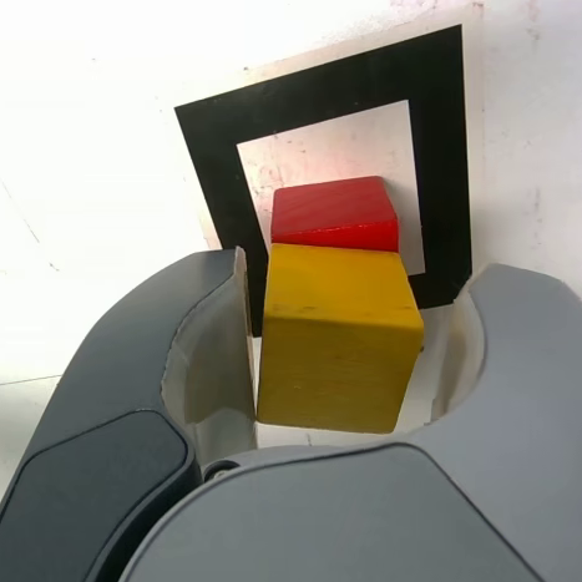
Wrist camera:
1. width of the yellow cube at (342, 320), in mm? Roughly is fine. Say it as you would aloud.
thirty-eight millimetres
2. Can you tell me whether the yellow cube at (342, 320) or the red cube at (348, 214) is closer to the camera?
the yellow cube
3. Calculate the distance from the red cube at (348, 214) to the yellow cube at (342, 320). I need it in mm. Roughly is fine. Say it as you would aloud.
fifty-one millimetres
